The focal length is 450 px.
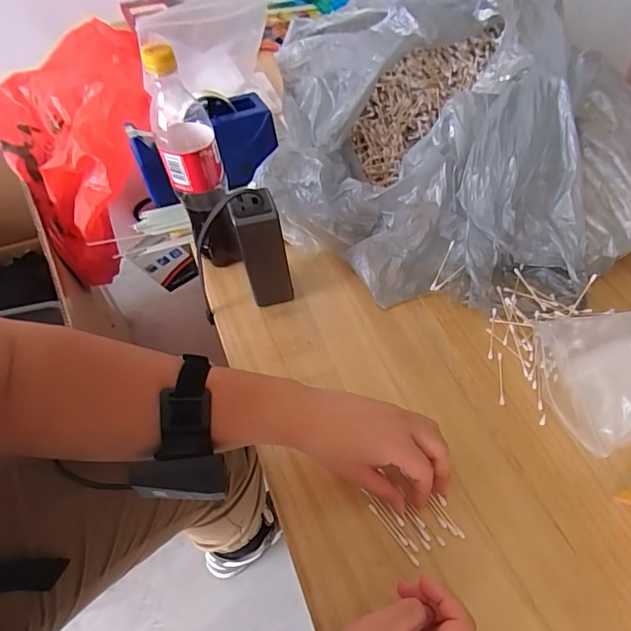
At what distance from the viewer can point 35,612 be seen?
0.389m

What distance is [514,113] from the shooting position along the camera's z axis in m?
0.529

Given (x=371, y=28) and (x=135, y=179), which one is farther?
(x=135, y=179)

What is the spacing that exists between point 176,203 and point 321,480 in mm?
520

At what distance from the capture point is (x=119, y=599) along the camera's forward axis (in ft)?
2.775

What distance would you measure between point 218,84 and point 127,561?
0.737 meters

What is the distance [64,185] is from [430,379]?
74.8 cm

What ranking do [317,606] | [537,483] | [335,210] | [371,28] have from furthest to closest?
[371,28] > [335,210] > [537,483] > [317,606]

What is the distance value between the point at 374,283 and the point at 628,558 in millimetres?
403

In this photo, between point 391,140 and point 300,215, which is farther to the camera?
point 391,140

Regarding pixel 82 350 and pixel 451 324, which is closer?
pixel 82 350

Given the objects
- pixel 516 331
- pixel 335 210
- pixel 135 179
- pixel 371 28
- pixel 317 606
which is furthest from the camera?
pixel 135 179

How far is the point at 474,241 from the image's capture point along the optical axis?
0.559m

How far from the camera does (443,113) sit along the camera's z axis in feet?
1.908

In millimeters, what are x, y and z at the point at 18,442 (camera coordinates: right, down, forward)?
(-212, 97, 361)

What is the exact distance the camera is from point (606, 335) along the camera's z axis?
0.465 m

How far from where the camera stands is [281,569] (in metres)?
0.827

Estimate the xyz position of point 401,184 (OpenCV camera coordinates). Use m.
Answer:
(0.111, -0.152, 0.563)

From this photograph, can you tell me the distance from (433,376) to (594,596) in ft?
0.859

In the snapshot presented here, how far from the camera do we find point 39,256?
1.226 meters

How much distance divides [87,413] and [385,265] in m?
0.364

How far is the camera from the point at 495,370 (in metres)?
0.489

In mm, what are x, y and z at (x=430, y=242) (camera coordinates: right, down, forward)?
(151, -88, 573)
